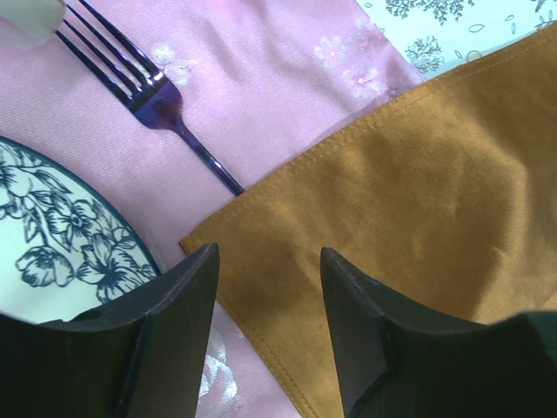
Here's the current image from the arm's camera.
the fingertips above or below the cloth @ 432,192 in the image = below
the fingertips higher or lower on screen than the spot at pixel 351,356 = higher
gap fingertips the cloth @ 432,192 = 8.3 centimeters
